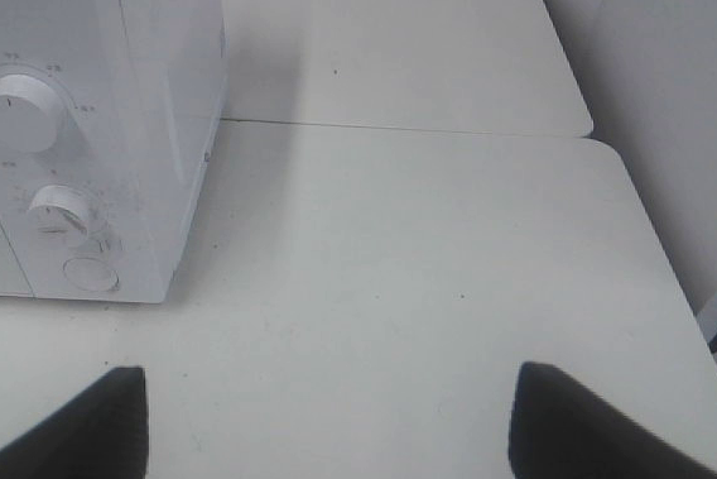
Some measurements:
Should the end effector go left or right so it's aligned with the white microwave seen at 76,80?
Left.
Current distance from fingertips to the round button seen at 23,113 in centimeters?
~26.6 cm.
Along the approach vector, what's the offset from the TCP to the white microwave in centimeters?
~23.0 cm.
